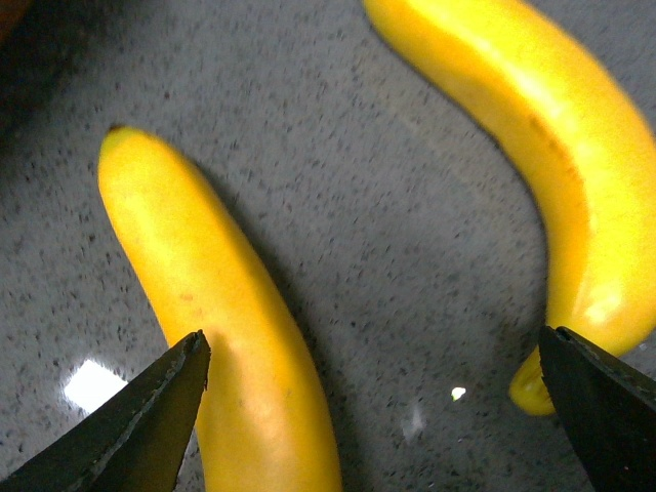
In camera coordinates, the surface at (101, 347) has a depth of 14.6 cm.
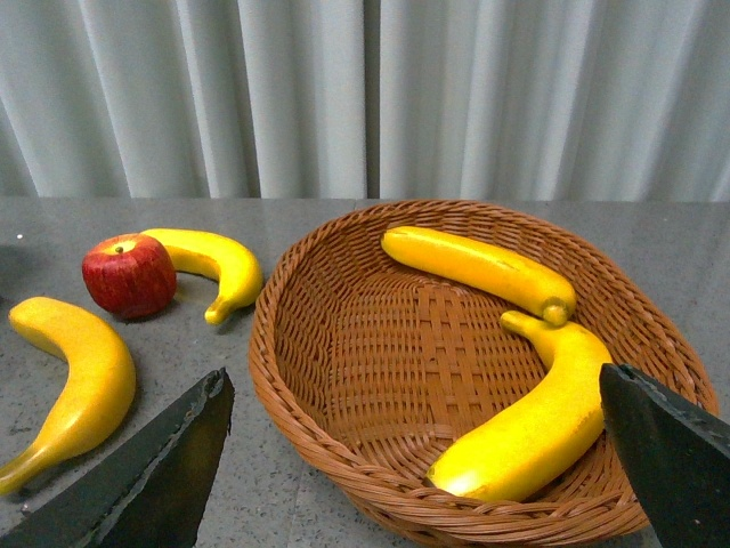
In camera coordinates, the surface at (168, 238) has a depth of 45.7 cm.
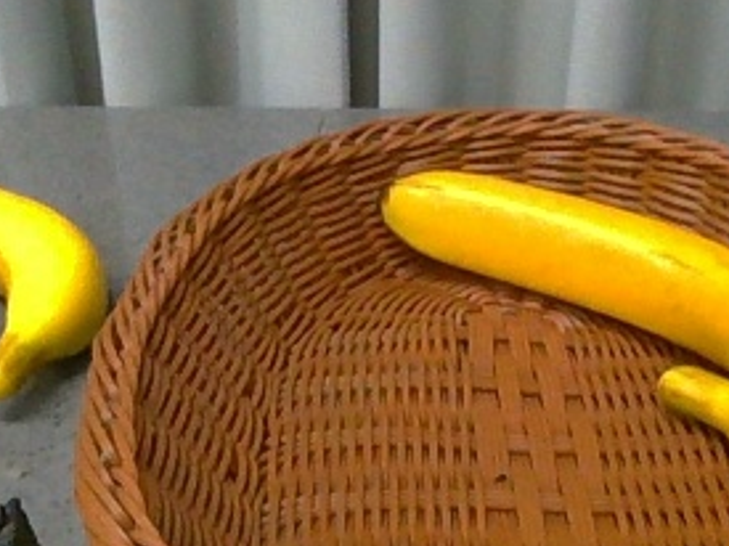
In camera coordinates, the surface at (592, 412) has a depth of 36.1 cm.
